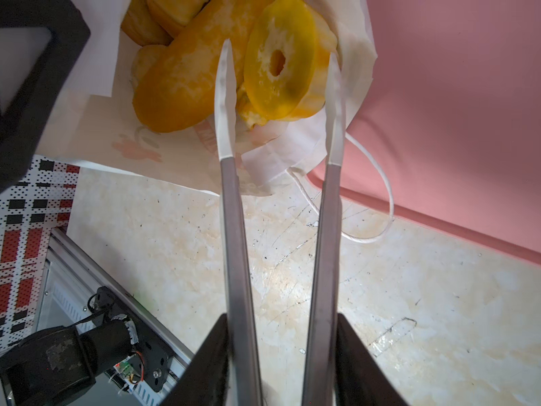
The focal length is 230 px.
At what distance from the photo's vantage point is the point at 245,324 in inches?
3.04

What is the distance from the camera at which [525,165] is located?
179mm

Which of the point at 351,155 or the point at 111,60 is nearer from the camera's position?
the point at 111,60

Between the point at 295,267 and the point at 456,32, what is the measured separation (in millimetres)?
266

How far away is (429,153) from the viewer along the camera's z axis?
20.9 cm

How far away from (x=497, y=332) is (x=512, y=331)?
0.40 inches

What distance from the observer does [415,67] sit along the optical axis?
212 millimetres

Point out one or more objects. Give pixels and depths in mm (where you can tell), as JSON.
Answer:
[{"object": "glossy yellow ring cake", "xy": [282, 95]}, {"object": "pink plastic tray", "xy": [475, 122], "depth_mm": 193}, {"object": "long golden loaf", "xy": [181, 88], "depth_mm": 159}, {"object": "beige bench", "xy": [299, 281], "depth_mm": 271}, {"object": "white flowered paper bag", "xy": [99, 115]}]

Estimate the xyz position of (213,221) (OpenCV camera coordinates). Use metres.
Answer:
(-0.080, 0.025, 0.327)

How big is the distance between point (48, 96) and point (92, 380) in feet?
1.180

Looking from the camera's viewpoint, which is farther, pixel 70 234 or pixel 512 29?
pixel 70 234

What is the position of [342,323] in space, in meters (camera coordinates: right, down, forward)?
(0.024, 0.037, 0.076)

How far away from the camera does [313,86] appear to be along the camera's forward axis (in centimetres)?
14.5

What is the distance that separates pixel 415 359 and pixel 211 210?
0.925 feet

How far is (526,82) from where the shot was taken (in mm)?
178

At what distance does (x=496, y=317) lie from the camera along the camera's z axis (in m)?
0.192

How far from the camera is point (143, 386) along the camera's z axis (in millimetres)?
389

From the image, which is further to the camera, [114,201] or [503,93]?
[114,201]
